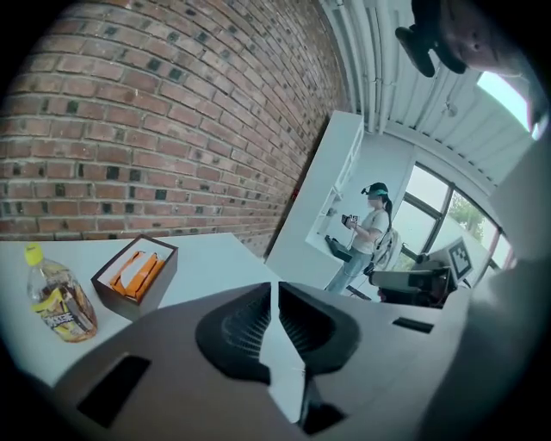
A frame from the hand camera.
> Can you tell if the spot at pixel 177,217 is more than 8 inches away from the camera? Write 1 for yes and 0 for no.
1
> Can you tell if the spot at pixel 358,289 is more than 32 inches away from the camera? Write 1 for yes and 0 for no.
1
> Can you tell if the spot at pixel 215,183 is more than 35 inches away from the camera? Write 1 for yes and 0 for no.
0
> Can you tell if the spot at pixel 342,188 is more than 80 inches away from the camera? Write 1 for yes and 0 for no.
0
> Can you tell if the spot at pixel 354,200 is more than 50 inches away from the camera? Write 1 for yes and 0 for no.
1
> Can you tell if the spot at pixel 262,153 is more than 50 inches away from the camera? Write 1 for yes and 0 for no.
0
